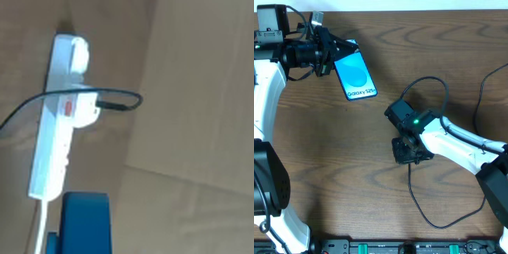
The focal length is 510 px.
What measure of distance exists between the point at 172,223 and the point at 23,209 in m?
0.447

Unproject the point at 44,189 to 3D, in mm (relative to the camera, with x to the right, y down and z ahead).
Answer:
(-103, 77, 618)

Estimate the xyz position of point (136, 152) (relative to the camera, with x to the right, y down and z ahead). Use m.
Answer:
(0.016, 0.051, 1.034)

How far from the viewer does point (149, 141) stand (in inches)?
40.41

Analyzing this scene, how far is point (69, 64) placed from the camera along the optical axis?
61.0cm

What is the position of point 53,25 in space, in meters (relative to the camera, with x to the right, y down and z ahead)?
(-0.089, -0.121, 0.603)

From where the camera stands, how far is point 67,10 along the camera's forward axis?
63.3 centimetres

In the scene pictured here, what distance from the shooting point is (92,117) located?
634 millimetres

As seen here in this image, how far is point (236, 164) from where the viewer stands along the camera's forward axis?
3.205 ft

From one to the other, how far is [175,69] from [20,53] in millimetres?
518

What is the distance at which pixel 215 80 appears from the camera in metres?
0.990

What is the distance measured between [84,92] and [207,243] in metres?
0.518

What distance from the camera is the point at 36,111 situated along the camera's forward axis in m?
0.606

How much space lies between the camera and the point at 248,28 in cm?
97.3

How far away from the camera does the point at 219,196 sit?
98.4cm
